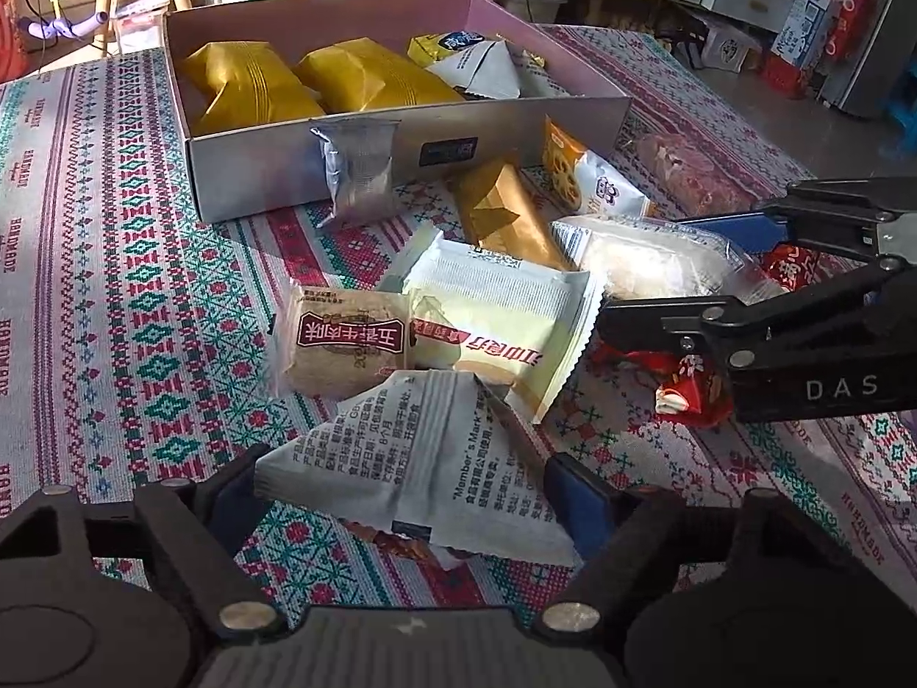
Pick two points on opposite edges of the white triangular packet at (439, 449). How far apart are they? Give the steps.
Real size ≈ 4.0 cm
Edges: (412, 530), (465, 372)
Size in the image = √((465 − 412)² + (530 − 372)²) = 167 px
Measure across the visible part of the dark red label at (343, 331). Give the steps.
Real size ≈ 3.5 cm
Edges: (298, 328), (404, 336)
Size in the image = √((404 − 298)² + (336 − 328)²) = 106 px
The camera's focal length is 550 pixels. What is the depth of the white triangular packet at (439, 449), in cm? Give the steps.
Distance from the camera = focal length × real size ÷ size in the image = 550 × 4.0 ÷ 167 = 13.2 cm
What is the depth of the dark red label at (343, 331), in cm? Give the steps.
Distance from the camera = focal length × real size ÷ size in the image = 550 × 3.5 ÷ 106 = 18.2 cm
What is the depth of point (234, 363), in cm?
19.5
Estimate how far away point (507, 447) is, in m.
0.127
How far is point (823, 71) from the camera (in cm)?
155.2
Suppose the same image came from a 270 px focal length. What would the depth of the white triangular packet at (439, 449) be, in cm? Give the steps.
Distance from the camera = focal length × real size ÷ size in the image = 270 × 4.0 ÷ 167 = 6.5 cm
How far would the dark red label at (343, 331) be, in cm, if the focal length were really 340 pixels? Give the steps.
Distance from the camera = focal length × real size ÷ size in the image = 340 × 3.5 ÷ 106 = 11.2 cm
